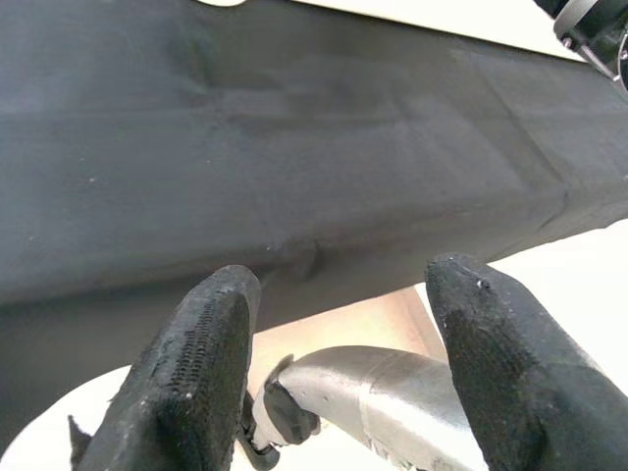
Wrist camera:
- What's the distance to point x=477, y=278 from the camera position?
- 3.1 in
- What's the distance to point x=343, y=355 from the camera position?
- 17.0 in
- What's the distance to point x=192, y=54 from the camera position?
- 8.8 in
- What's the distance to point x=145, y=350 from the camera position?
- 2.7 in
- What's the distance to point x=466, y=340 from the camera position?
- 3.0 in
